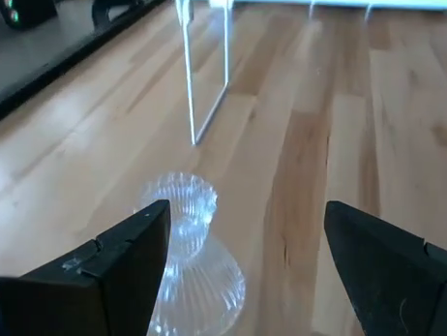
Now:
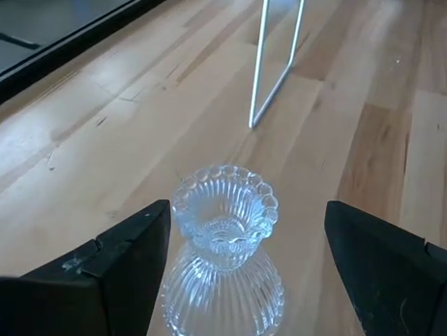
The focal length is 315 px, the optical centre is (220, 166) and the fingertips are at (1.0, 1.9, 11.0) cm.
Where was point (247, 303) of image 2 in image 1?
[209, 289]
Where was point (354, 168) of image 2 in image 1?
[286, 165]
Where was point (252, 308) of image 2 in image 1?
[214, 293]
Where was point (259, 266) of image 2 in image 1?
[217, 255]
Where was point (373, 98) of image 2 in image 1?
[299, 105]
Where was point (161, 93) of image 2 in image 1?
[112, 123]
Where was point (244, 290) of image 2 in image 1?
[204, 276]
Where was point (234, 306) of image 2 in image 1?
[198, 292]
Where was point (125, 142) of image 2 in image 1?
[83, 171]
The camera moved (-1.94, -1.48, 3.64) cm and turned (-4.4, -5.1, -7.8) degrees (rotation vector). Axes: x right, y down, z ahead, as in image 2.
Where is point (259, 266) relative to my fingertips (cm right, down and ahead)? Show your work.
Same point in image 1: (217, 255)
Lens distortion: small
Corrected for the turn = (217, 255) rotated by (4.4, 5.1, 7.8) degrees = (235, 230)
Parallax in y = 230 - 266 = -36 px
Pixels from centre = 230 - 166 = 64 px
Depth = (focal length * move down - pixels from centre * move ahead) / parallax = (315 * (-1.48) - 64 * 3.64) / (-36) = (-466.2 - 232.96) / (-36) = -699.16 / (-36) = 19.4 cm
Right of the camera = (x - centre x) * depth / focal length = (259 - 220) * 19.4 / 315 = 2.4 cm
Down from the camera = (y - centre y) * depth / focal length = (266 - 166) * 19.4 / 315 = 6.2 cm
Offset = (right, down, depth) - fingertips = (2.4, 6.2, 19.4) - (1.0, 1.9, 11.0) = (1.4, 4.3, 8.4) cm
Is that point where the fingertips would close? no
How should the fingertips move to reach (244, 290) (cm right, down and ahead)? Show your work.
Same point in image 1: (204, 276)
Lens distortion: small
Corrected for the turn = (204, 276) rotated by (4.4, 5.1, 7.8) degrees = (219, 248)
Parallax in y = 248 - 290 = -42 px
Pixels from centre = 248 - 166 = 82 px
Depth = (focal length * move down - pixels from centre * move ahead) / parallax = (315 * (-1.48) - 82 * 3.64) / (-42) = (-466.2 - 298.48) / (-42) = -764.68 / (-42) = 18.2 cm
Right of the camera = (x - centre x) * depth / focal length = (244 - 220) * 18.2 / 315 = 1.4 cm
Down from the camera = (y - centre y) * depth / focal length = (290 - 166) * 18.2 / 315 = 7.2 cm
Offset = (right, down, depth) - fingertips = (1.4, 7.2, 18.2) - (1.0, 1.9, 11.0) = (0.4, 5.3, 7.2) cm
Is that point where the fingertips would close? no
